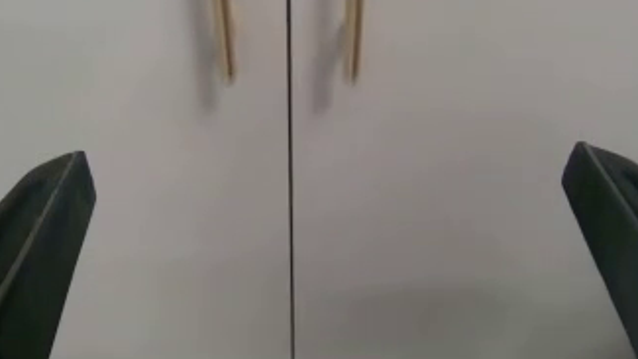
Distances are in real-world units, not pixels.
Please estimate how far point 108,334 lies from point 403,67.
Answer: Roughly 40.9 centimeters.
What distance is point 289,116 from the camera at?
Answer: Roughly 44.8 centimeters.
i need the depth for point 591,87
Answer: Roughly 43.8 centimeters.
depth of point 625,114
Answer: Roughly 45.7 centimeters.
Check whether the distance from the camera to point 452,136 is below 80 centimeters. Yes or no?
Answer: Yes.
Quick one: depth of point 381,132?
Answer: Roughly 45.8 centimeters.
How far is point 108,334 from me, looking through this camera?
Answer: Roughly 62.8 centimeters.
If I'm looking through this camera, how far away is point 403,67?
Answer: Roughly 42.0 centimeters.
